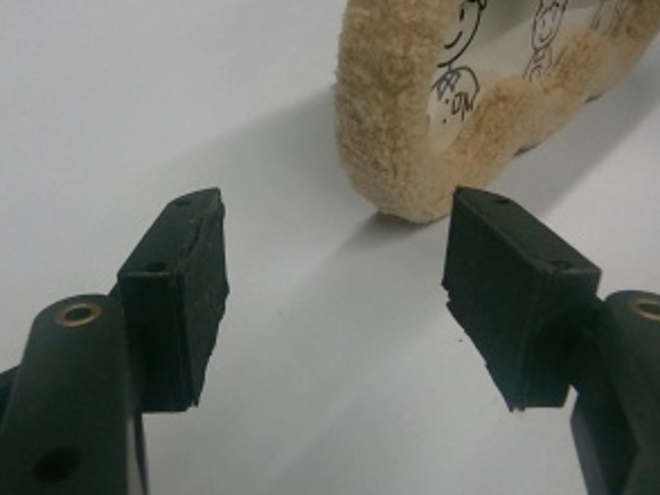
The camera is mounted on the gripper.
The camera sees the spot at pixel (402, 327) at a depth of 18.7cm.
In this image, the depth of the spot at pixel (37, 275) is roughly 17.3cm.
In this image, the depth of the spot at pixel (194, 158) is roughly 22.7cm.
